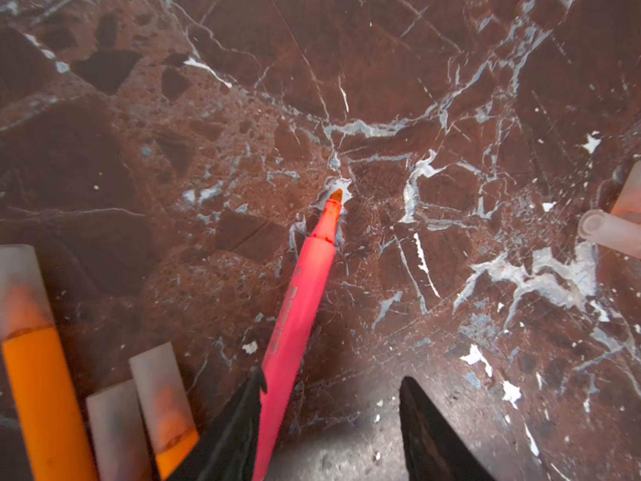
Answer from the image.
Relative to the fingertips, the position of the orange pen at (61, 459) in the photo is lower.
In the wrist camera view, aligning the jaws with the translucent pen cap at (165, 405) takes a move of 6cm left and 1cm down.
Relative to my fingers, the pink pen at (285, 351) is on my left.
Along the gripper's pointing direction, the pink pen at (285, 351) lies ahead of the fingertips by 2cm.
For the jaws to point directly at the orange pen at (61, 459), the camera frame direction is down.
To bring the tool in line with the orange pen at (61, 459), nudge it left.
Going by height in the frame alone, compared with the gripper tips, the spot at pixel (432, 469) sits lower.
